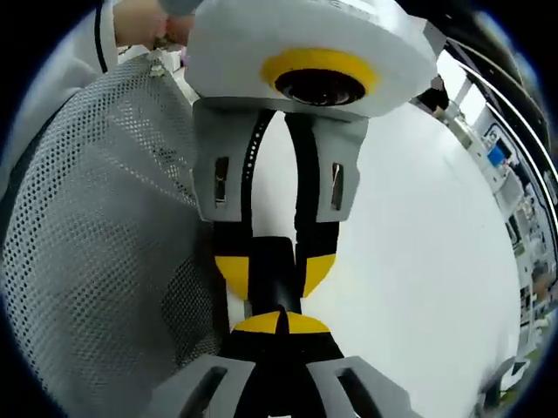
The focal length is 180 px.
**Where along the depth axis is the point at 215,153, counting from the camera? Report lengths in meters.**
0.076 meters

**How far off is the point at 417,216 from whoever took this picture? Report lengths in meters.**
0.214 meters

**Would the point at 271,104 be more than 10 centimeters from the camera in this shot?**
no

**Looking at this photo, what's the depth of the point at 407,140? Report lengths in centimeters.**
32.7 centimeters

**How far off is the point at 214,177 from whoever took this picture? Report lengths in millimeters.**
83 millimeters

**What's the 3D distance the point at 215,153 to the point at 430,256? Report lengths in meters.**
0.269 meters

